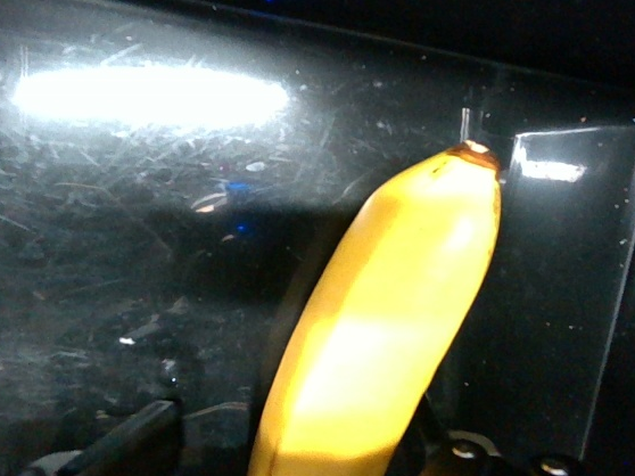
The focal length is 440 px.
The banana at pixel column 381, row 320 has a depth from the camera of 11 centimetres.
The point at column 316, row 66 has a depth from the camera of 13 centimetres.
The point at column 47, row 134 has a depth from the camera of 12 centimetres.
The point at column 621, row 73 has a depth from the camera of 14 centimetres.
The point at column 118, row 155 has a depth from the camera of 13 centimetres.
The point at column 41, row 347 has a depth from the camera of 13 centimetres.
